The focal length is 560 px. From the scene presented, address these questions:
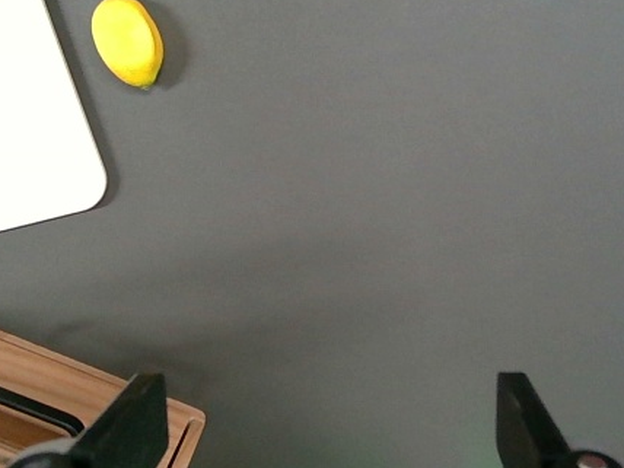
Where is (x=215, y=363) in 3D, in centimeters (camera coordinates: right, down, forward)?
(-10.9, 14.7, 66.4)

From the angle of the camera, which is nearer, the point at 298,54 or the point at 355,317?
the point at 298,54

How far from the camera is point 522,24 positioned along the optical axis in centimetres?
52.8

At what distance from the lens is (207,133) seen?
58.1 centimetres

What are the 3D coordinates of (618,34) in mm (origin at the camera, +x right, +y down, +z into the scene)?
(309, -200, 525)

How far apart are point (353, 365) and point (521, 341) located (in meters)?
0.19

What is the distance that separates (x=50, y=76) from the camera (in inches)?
22.40

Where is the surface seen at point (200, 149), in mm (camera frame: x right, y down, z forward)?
(-114, -88, 587)

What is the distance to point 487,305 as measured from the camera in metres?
0.62

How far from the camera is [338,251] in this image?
61.3 cm

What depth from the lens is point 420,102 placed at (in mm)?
558

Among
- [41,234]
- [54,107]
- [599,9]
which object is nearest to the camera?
[599,9]

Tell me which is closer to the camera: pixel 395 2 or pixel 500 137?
pixel 395 2

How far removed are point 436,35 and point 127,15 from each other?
293 mm

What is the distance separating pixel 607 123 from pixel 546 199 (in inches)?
3.96

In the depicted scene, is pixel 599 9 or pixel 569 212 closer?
pixel 599 9

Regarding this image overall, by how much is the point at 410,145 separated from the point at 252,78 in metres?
0.17

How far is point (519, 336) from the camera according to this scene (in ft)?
2.08

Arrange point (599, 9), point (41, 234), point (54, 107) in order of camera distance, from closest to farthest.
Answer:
1. point (599, 9)
2. point (54, 107)
3. point (41, 234)

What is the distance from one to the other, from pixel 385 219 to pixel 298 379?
0.708 feet

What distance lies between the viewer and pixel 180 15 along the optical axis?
0.55 metres

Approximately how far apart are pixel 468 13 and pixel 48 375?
0.57 meters

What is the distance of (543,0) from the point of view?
1.706 ft
